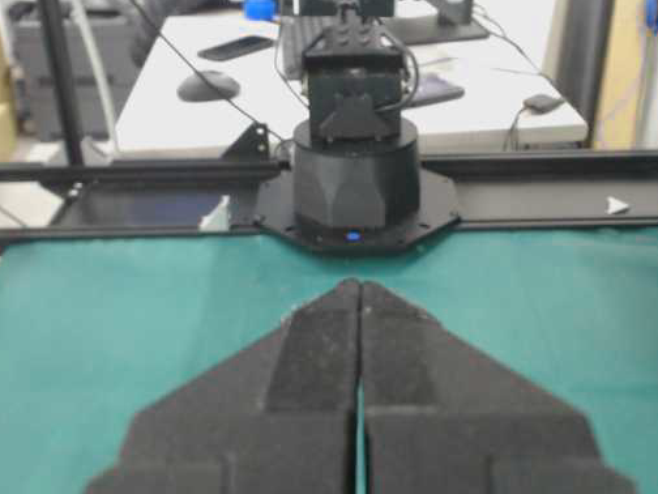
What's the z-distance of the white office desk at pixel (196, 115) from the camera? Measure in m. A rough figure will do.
The white office desk at pixel (196, 115) sits about 1.17 m away.
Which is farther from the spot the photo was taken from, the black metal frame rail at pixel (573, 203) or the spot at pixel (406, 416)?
Farther: the black metal frame rail at pixel (573, 203)
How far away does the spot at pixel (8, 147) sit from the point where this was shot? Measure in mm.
Depth: 3475 mm.
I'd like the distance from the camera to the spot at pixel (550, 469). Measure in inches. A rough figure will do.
Looks like 3 in.
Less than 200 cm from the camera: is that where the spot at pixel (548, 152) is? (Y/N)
Y
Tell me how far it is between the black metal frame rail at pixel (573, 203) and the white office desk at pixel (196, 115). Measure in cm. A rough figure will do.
Around 53 cm, point to point.
